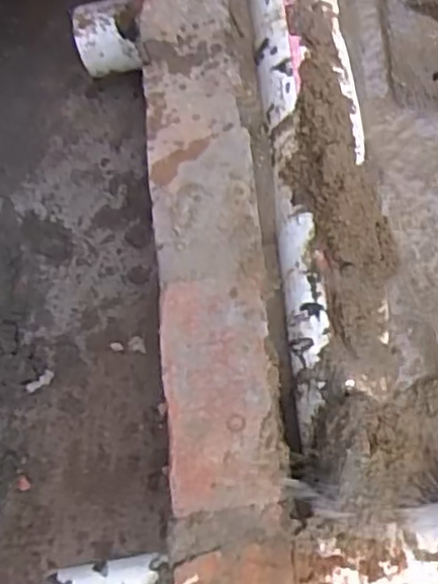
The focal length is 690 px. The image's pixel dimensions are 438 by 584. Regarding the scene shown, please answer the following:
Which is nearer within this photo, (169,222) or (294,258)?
(169,222)

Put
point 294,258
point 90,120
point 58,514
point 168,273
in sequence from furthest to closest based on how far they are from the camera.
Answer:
1. point 90,120
2. point 58,514
3. point 294,258
4. point 168,273

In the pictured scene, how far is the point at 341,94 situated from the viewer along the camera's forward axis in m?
0.709

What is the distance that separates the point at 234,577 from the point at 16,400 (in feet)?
1.900

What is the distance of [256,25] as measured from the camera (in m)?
0.773

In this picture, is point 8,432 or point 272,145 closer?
point 272,145

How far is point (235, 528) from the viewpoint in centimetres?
57.6

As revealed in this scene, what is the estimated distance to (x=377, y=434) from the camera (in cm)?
63.0

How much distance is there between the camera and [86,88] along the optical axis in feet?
3.787

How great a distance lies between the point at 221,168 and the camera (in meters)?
0.636

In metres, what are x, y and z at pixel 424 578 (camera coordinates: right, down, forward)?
(0.166, 0.224, 0.584)

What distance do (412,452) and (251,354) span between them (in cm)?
16.9

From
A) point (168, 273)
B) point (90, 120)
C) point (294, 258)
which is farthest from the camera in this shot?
point (90, 120)

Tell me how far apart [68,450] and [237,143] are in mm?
586

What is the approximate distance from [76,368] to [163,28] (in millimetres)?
566

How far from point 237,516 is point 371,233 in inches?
10.93

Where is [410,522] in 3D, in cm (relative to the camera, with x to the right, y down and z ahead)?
(15.5, 18.2, 58.0)

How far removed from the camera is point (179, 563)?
1.894 ft

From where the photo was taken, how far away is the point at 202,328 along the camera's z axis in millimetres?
607

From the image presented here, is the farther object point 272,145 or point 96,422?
point 96,422

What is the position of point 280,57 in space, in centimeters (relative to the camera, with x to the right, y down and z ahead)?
(6.9, -26.4, 73.8)

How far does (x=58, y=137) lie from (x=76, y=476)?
0.527 metres

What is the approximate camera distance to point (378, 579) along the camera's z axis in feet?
1.915
